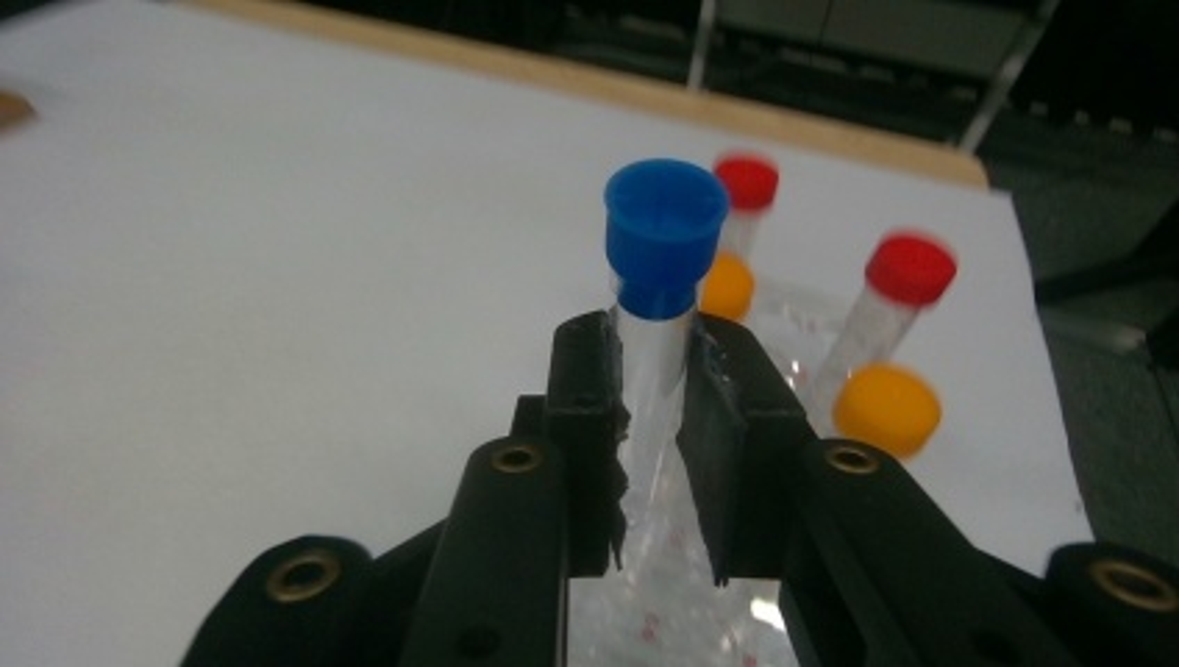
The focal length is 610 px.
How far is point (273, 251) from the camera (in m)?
0.336
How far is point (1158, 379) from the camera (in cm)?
114.5
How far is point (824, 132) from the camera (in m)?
0.508
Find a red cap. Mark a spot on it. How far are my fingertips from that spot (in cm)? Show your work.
Where the fingertips would meet: pixel (636, 368), depth ≈ 11.2 cm
Red cap: pixel (910, 270), depth ≈ 15.7 cm
Forward = object depth - fingertip depth = 15.7 - 11.2 = 4.5 cm
Right of the fingertips ≈ 7.5 cm
Down from the fingertips ≈ -2.3 cm
Straight-line distance = sqrt(forward^2 + right^2 + down^2) = sqrt(4.5^2 + 7.5^2 + (-2.3)^2) = 9.0 cm
